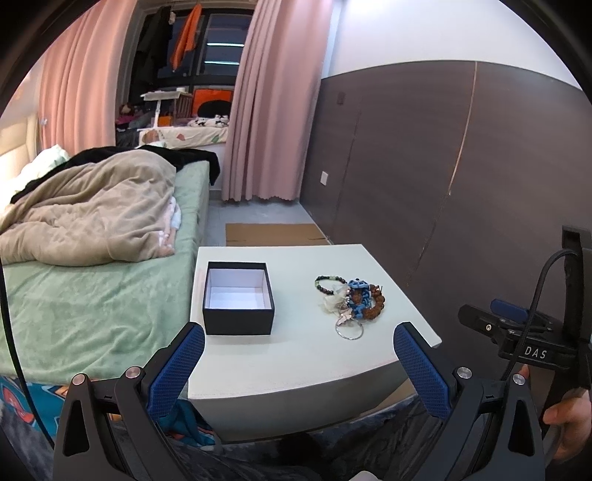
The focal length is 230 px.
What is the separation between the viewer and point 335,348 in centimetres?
33.9

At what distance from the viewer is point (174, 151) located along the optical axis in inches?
44.66

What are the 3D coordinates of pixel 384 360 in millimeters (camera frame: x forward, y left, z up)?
(323, -141, -168)

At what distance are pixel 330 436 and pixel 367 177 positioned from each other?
1.173 m

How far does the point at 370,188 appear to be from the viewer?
3.649 ft

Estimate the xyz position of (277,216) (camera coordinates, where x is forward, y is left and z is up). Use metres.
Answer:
(1.794, 0.162, 0.322)

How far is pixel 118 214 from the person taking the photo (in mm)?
446

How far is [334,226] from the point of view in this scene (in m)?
1.501

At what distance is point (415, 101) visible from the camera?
721 millimetres

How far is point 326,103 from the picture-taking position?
58.30 inches

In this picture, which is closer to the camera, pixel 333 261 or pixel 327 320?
pixel 327 320

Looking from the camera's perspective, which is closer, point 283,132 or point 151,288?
point 151,288

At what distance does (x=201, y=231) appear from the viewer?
0.805 m

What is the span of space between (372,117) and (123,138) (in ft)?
6.164

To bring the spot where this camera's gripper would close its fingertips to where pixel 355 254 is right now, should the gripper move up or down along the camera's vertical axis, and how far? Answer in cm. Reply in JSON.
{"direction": "up", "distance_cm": 4.1}

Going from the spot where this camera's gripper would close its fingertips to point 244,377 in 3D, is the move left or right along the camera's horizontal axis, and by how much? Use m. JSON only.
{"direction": "left", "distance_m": 0.072}

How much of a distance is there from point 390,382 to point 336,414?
0.523 feet

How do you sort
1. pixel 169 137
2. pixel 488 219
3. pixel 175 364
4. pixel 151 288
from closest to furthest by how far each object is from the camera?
1. pixel 175 364
2. pixel 151 288
3. pixel 488 219
4. pixel 169 137

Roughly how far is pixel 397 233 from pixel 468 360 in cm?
61.8

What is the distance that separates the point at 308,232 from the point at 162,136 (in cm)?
143.0

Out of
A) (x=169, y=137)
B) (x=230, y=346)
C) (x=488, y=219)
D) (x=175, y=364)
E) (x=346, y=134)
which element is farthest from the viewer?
(x=169, y=137)

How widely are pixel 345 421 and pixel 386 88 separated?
1459 millimetres

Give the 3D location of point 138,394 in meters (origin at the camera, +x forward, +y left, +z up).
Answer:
(0.052, 0.053, -0.046)

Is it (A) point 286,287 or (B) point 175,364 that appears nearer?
(B) point 175,364

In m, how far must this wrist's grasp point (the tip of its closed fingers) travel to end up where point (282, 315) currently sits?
0.266

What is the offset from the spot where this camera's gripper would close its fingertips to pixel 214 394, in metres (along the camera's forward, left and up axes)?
(0.110, 0.106, -0.141)

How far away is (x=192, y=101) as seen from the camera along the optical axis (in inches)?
73.84
